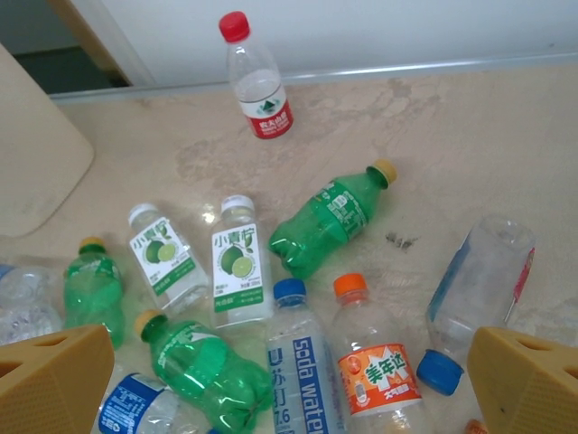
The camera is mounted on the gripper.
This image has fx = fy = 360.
<question>Which is safer from a crop that removes the bottom part of the photo, the blue-capped bottle at (308, 402) or the soda bottle at (480, 287)?
(A) the soda bottle (B) the blue-capped bottle</question>
<answer>(A) the soda bottle</answer>
<question>Slicing the image top to bottom at a point between the soda bottle at (480, 287) and the orange label at (377, 379), would the orange label at (377, 379) be in the left or right half?
(A) right (B) left</question>
<answer>(B) left</answer>
<question>Which of the two gets the larger horizontal pixel coordinate, the green bottle at (334, 216) or the soda bottle at (480, 287)?
(A) the green bottle (B) the soda bottle</question>
<answer>(B) the soda bottle</answer>
<question>If you spun the picture half a turn, which of the blue-capped bottle at (308, 402) or the green bottle at (334, 216) would sit higher in the frame?
(A) the blue-capped bottle (B) the green bottle</question>
<answer>(A) the blue-capped bottle</answer>
<question>If a level laser beam moves downward across the image from its top, which of the soda bottle at (480, 287) or the green bottle at (334, 216) does it cross first?
(A) the green bottle (B) the soda bottle</question>
<answer>(A) the green bottle</answer>
